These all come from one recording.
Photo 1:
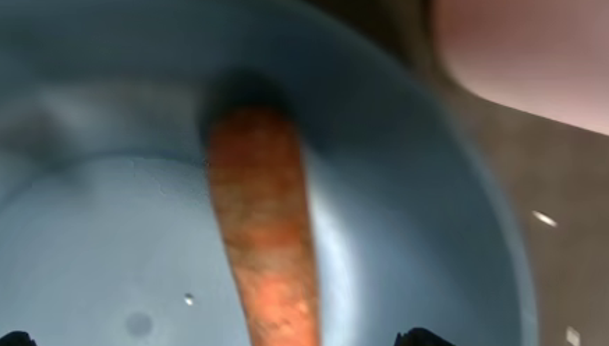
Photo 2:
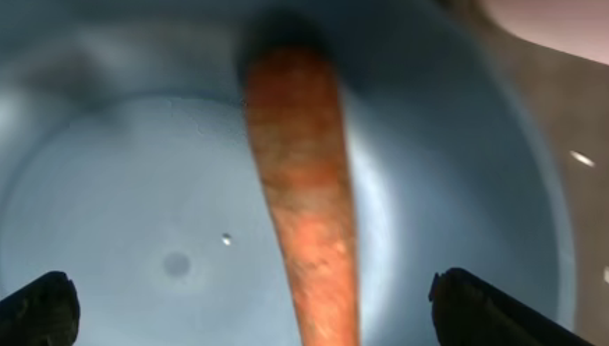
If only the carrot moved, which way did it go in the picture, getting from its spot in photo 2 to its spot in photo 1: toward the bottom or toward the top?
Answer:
Toward the bottom
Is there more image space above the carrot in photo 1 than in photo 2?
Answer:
Yes
